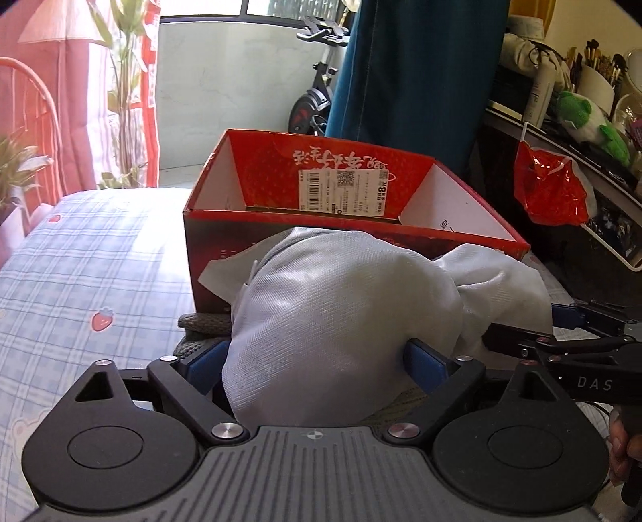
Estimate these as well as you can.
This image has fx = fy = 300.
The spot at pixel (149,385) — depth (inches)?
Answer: 3.2 in
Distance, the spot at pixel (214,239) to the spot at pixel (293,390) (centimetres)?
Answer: 12.6 cm
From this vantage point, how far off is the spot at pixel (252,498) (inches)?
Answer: 1.6 in
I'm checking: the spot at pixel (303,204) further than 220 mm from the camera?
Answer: yes
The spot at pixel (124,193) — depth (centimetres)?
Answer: 45.0 cm
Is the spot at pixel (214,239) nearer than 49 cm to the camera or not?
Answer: yes
